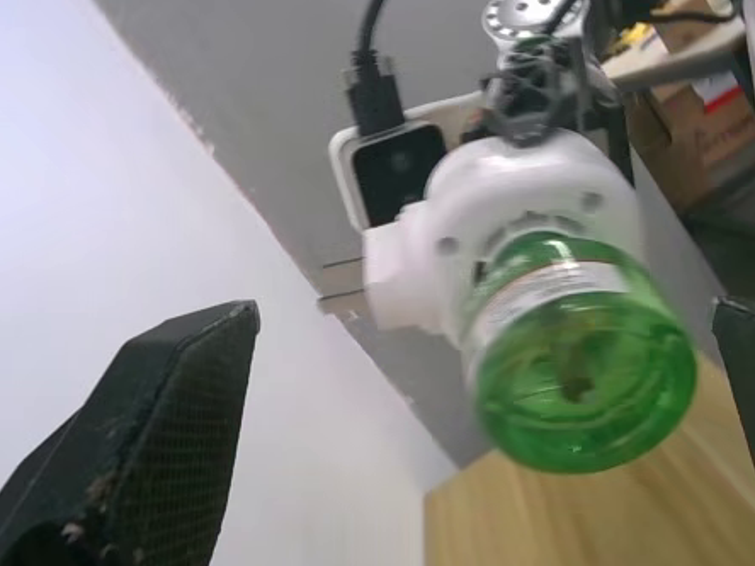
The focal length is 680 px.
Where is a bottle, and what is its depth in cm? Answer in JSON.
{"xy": [585, 413], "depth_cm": 14.2}
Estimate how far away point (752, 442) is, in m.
0.09
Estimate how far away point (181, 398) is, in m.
0.07
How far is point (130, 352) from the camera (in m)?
0.08
